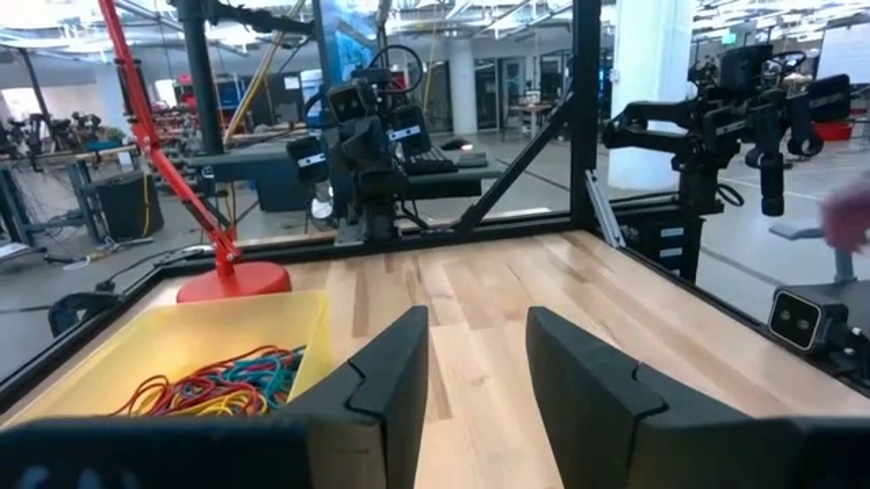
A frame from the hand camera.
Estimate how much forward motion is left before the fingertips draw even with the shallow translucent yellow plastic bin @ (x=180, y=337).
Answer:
That'd be 237 mm.
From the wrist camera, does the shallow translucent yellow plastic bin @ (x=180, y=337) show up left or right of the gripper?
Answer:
Left, no doubt.
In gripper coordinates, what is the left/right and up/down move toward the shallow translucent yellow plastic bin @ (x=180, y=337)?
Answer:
It's 238 mm left and 149 mm down in the gripper's frame.
